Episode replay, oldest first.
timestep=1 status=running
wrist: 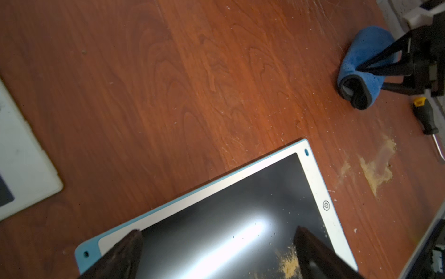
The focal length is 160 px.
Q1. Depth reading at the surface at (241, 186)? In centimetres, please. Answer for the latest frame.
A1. ~18.6 cm

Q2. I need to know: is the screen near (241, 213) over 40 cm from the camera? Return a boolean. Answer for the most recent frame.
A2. False

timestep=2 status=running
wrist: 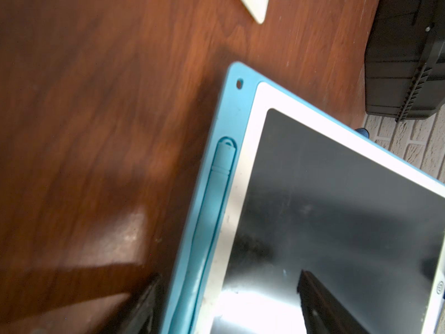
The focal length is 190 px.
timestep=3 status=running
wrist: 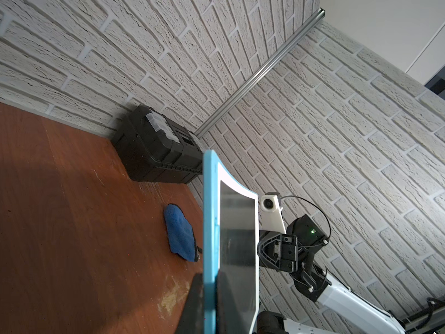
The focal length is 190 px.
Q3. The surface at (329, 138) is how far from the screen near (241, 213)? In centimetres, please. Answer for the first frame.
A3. ~18.7 cm

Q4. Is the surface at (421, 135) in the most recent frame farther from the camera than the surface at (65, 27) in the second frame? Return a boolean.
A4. True

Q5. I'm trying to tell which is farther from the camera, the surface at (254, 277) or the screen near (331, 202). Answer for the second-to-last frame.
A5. The screen near (331, 202)

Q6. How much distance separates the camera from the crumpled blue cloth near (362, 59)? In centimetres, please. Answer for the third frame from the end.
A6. ~29.2 cm

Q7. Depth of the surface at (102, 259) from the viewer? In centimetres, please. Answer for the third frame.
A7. ~36.0 cm

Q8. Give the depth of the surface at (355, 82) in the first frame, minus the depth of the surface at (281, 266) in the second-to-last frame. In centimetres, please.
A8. 19.3 cm

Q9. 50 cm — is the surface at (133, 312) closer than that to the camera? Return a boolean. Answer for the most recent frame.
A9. True

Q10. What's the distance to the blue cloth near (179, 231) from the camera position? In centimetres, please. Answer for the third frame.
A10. ~55.5 cm

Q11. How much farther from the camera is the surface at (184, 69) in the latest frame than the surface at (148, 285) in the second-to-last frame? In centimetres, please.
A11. 57.1 cm

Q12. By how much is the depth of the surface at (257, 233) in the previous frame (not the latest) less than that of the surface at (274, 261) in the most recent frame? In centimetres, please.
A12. 27.5 cm

